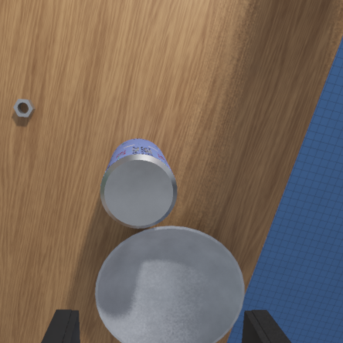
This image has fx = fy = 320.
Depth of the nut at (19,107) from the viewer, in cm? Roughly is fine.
About 37 cm
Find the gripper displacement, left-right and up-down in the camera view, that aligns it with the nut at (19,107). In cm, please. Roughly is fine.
Left: 14 cm, up: 8 cm
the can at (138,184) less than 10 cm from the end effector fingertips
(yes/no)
No
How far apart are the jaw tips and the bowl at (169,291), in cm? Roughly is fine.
About 33 cm
